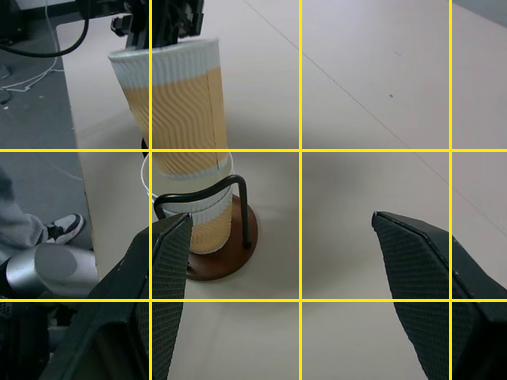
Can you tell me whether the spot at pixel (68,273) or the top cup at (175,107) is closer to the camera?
the top cup at (175,107)
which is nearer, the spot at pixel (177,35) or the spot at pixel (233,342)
the spot at pixel (177,35)
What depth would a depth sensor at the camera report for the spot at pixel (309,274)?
30.3 centimeters
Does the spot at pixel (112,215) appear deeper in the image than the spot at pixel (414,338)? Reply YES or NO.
YES
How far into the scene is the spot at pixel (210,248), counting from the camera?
29.4 centimeters
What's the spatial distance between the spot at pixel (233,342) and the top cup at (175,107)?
20.1 centimeters
